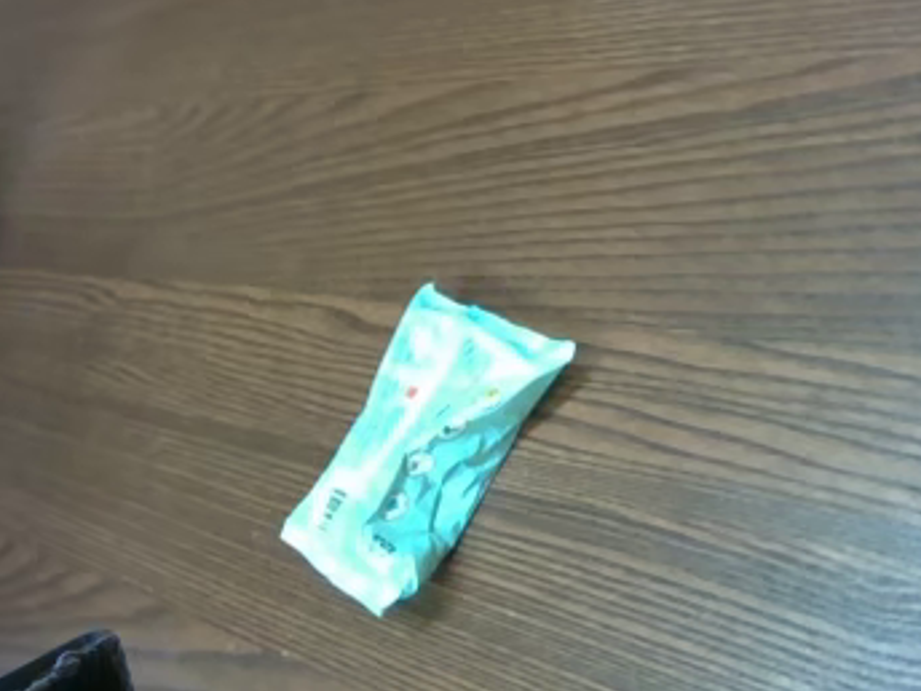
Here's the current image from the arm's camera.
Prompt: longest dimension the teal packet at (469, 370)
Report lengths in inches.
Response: 4.9 inches.

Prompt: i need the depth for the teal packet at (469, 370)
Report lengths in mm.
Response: 333 millimetres.

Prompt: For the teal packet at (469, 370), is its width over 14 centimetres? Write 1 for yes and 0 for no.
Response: 0

